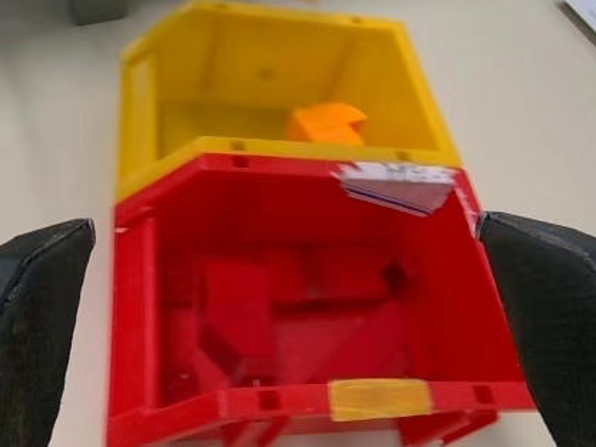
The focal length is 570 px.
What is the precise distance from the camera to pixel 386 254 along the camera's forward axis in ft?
1.02

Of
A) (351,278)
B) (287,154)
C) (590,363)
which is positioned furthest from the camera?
(351,278)

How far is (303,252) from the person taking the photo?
0.30m

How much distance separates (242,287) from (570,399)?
0.629 feet

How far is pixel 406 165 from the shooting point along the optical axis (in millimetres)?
272

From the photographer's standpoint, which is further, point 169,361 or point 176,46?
point 176,46

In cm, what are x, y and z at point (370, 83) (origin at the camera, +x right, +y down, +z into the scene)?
(4.4, -8.7, 35.1)

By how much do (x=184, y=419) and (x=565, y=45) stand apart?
52.4 centimetres

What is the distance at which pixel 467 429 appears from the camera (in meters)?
0.25

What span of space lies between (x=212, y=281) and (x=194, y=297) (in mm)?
18

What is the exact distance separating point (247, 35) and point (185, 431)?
221mm

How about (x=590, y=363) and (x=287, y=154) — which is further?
(x=287, y=154)

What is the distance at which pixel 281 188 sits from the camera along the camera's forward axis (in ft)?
0.83

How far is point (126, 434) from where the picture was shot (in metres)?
0.20

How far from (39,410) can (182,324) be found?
0.630 ft

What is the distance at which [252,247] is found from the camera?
288 mm

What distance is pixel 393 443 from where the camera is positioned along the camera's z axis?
0.28 meters

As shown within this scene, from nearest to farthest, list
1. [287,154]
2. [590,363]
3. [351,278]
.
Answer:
[590,363] → [287,154] → [351,278]

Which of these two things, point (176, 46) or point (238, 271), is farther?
point (176, 46)

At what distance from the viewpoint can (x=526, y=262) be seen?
93mm

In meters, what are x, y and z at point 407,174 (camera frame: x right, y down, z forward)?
(0.050, -0.023, 0.269)

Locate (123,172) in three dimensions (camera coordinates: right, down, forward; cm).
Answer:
(-8.6, -2.5, 26.9)

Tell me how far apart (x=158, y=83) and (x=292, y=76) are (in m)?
0.09
